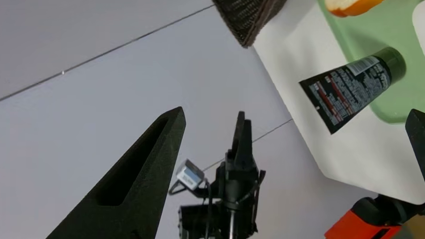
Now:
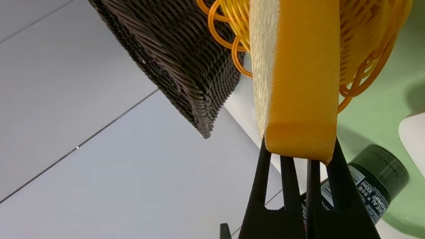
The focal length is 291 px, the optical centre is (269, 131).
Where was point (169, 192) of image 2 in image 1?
[191, 104]
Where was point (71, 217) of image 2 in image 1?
[106, 106]
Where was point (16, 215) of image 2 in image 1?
[61, 93]
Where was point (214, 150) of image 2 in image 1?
[234, 77]
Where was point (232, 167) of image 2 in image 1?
[247, 95]
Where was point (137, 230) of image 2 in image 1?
hidden
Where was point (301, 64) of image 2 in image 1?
out of view
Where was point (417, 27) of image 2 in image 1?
out of view
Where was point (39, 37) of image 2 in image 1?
out of view
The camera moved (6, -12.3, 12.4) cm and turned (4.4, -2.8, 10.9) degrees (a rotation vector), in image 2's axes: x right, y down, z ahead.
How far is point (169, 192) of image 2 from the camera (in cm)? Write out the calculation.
In image 1: (191, 104)
Lens distortion: small
Without the rotation = (191, 104) rotated by (-4.4, 2.8, -10.9) degrees = (205, 140)
Shift in y = 140 - 192 = -52 px
Pixels from centre = 140 - 131 = 9 px
Depth = (focal length × move down - pixels from centre × move ahead) / shift = (291 × (-12.3) - 9 × 12.4) / (-52) = (-3579.3 - 111.6) / (-52) = -3690.9 / (-52) = 71.0 cm
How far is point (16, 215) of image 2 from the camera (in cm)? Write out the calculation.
In image 1: (61, 93)
Lens distortion: small
Without the rotation = (61, 93) rotated by (-4.4, 2.8, -10.9) degrees = (81, 153)
Shift in x = 81 - 16 = 65 px
Pixels from centre = 81 - 269 = -188 px
Depth = (focal length × move right - pixels from centre × move ahead) / shift = (291 × 6 - (-188) × 12.4) / 65 = (1746 - (-2331.2)) / 65 = 4077.2 / 65 = 62.7 cm
